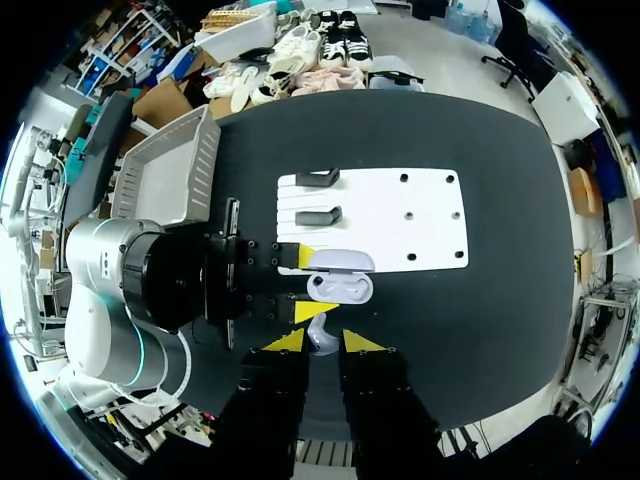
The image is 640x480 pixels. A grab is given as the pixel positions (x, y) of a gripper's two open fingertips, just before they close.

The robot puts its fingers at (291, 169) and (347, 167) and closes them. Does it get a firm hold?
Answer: No

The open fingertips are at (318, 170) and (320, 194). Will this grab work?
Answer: Yes

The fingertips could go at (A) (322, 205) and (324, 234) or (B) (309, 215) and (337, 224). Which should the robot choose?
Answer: A

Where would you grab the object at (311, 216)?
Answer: [[316, 205], [328, 236]]

